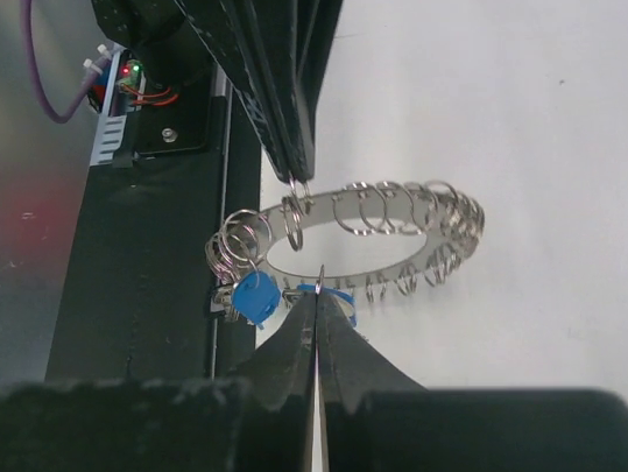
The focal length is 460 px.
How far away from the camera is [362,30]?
1.508 feet

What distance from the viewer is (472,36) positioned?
1.433 feet

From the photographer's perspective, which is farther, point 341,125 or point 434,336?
point 341,125

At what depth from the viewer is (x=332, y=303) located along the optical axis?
5.26 inches

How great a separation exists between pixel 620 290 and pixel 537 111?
16.6cm

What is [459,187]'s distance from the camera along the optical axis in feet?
1.220

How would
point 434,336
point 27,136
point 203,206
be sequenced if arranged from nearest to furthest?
point 434,336
point 203,206
point 27,136

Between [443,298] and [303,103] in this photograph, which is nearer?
[303,103]

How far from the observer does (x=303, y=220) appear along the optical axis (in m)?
0.192

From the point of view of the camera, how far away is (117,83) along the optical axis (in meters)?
0.475

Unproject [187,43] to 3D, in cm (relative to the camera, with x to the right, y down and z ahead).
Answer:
(-11.3, -17.1, 40.9)

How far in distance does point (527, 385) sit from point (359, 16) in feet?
1.242

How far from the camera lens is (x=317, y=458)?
0.106 meters

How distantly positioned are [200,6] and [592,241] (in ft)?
1.058

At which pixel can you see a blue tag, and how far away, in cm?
(255, 298), 21.4 cm

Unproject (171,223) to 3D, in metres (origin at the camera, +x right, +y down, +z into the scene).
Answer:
(-0.121, -0.011, 0.390)

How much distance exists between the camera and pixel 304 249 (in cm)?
36.8

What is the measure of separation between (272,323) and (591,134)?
0.305 m
